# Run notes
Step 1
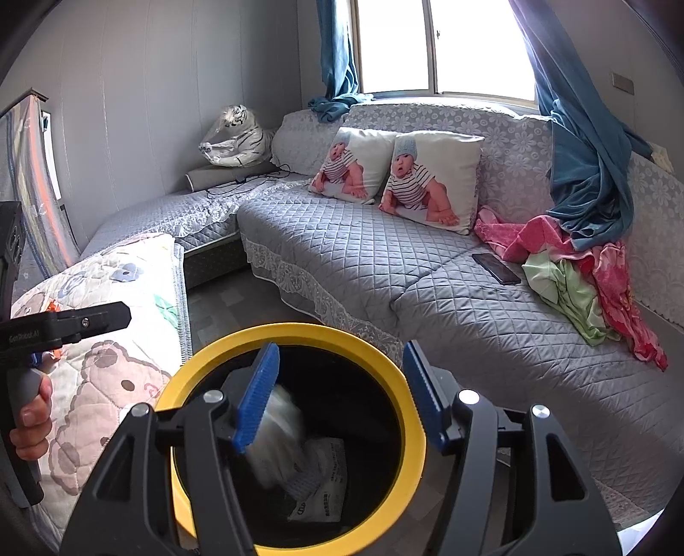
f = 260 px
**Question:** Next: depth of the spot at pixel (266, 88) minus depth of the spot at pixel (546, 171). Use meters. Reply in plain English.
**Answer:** The spot at pixel (266, 88) is farther by 1.19 metres.

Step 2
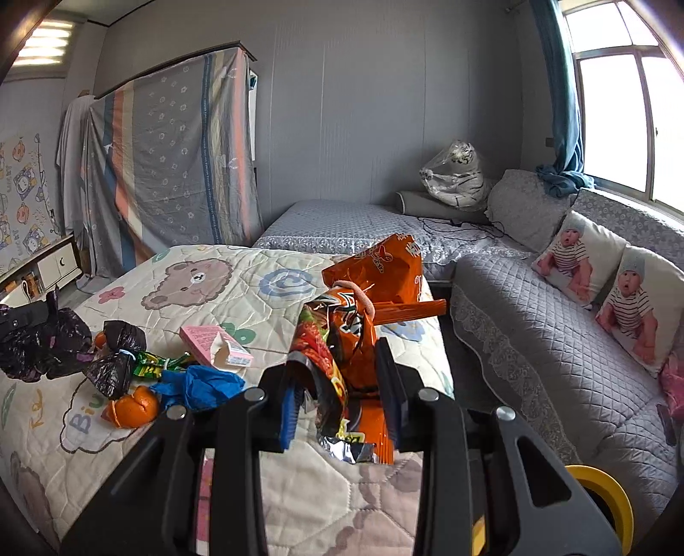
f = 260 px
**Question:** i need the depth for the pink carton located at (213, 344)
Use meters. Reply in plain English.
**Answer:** About 0.29 metres from the camera.

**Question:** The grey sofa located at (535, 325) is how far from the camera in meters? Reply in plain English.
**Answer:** Roughly 0.60 metres.

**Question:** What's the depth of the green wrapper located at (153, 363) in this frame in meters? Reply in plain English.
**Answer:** 0.26 metres from the camera.

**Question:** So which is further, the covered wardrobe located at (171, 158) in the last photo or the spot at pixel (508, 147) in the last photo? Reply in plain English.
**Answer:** Looks like the spot at pixel (508, 147) in the last photo.

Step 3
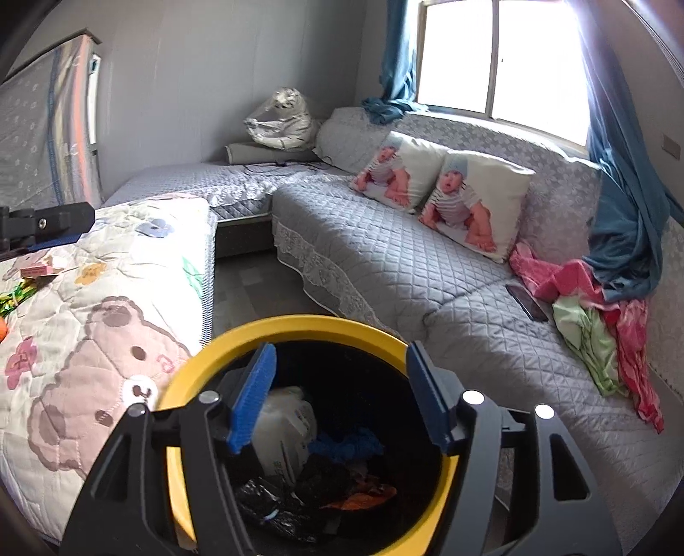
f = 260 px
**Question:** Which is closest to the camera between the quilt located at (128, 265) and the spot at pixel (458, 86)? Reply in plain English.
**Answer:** Closer: the quilt located at (128, 265)

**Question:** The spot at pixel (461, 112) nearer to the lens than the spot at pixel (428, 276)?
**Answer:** no

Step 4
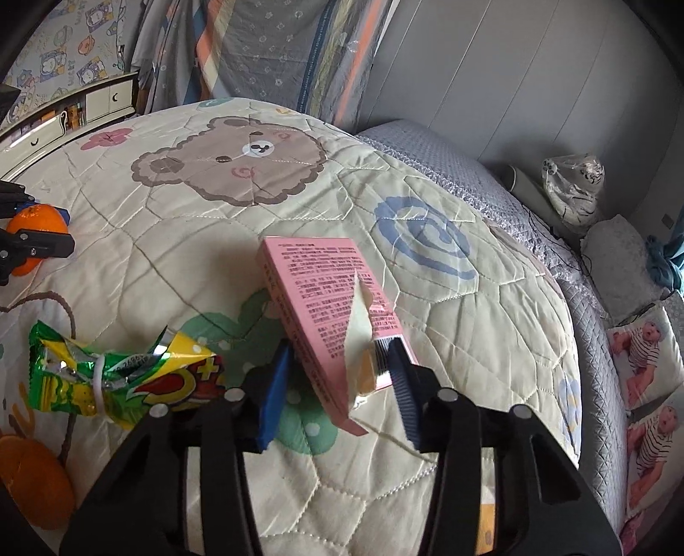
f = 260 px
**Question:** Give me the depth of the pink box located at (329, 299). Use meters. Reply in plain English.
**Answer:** I'd estimate 0.13 metres.

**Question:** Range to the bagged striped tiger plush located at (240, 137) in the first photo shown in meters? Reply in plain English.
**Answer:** About 1.69 metres.

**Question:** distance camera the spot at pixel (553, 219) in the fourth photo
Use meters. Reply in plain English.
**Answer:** Somewhere near 1.19 metres.

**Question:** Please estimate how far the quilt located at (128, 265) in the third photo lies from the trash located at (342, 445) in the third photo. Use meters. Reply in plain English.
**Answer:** About 0.38 metres.

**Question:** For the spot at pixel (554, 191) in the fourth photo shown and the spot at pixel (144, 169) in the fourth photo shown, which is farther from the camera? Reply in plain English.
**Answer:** Farther: the spot at pixel (554, 191) in the fourth photo shown

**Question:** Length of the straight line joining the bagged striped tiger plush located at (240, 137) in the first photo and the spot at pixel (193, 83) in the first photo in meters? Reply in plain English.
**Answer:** Roughly 0.69 metres in a straight line.

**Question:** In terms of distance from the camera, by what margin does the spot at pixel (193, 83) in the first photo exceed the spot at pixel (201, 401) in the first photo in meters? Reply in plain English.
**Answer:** Around 1.33 metres deeper.

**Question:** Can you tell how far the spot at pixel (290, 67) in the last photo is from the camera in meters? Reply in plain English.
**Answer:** Around 1.05 metres.

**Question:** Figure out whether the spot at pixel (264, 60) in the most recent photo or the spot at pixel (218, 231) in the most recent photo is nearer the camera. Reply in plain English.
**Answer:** The spot at pixel (218, 231) in the most recent photo is nearer.

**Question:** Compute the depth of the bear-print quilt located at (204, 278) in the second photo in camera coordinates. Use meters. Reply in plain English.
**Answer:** Roughly 0.52 metres from the viewpoint.

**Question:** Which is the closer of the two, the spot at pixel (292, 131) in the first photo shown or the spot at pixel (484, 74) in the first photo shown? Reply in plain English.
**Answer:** Going with the spot at pixel (484, 74) in the first photo shown.

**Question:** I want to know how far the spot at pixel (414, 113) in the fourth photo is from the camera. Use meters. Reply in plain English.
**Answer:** Depth: 1.46 metres.

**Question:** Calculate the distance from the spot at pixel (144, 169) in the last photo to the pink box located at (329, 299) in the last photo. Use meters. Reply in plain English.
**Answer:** ~0.23 metres

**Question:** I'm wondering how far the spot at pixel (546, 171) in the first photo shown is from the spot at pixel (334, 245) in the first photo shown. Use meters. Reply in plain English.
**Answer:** Straight line: 0.77 metres.

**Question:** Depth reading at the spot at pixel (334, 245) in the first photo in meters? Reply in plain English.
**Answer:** Roughly 0.72 metres.

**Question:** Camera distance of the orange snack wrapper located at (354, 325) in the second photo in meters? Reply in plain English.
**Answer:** Close to 0.12 metres.

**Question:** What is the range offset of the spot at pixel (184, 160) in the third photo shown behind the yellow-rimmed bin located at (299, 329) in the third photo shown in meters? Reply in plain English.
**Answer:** Looks like 1.38 metres.

